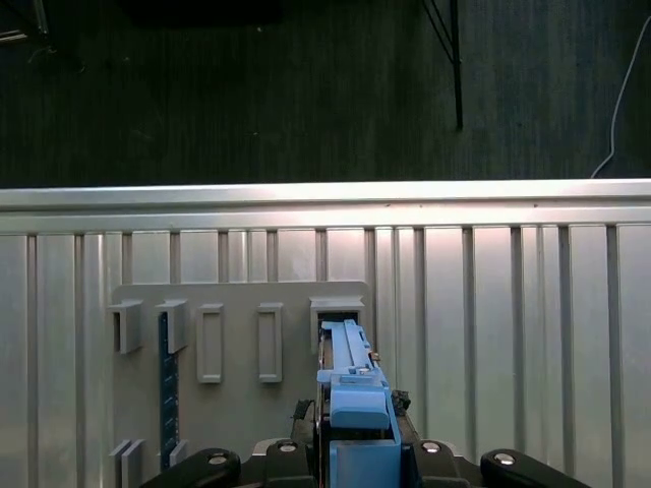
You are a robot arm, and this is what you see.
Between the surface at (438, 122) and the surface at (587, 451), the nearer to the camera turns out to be the surface at (587, 451).
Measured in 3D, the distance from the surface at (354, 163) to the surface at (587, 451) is 92.6 cm.
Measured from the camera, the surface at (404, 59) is 115.7 cm away.
